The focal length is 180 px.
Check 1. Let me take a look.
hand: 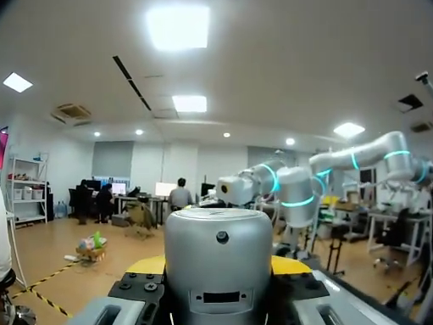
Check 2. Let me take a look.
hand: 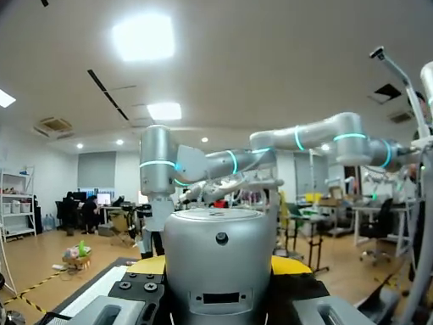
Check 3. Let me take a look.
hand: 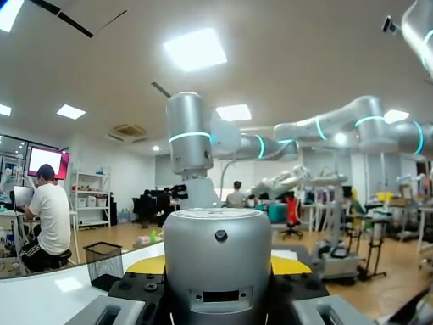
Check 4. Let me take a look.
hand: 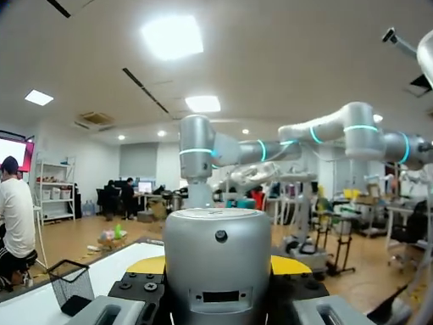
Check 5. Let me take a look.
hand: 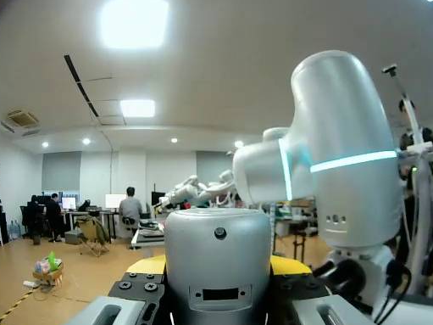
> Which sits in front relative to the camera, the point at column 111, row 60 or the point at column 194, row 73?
the point at column 111, row 60
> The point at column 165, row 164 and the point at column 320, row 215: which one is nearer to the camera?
the point at column 320, row 215
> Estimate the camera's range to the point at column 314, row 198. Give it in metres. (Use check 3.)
4.37 metres
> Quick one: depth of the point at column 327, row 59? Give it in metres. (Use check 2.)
1.68 metres
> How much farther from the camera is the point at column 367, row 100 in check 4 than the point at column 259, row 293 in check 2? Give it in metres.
2.21 metres
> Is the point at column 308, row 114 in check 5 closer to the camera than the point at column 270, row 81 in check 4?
yep
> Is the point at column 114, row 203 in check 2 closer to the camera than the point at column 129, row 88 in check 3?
nope
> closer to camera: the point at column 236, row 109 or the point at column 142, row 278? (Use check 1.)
the point at column 142, row 278
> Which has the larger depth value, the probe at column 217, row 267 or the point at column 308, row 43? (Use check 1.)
the point at column 308, row 43
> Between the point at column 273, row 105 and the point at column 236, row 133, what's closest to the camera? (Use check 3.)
the point at column 236, row 133
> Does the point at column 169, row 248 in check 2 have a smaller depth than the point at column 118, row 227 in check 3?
yep
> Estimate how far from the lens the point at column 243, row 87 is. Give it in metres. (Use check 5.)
2.60 metres
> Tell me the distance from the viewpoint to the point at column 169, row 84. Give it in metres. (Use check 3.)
2.52 metres
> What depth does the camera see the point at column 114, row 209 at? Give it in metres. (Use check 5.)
3.81 metres
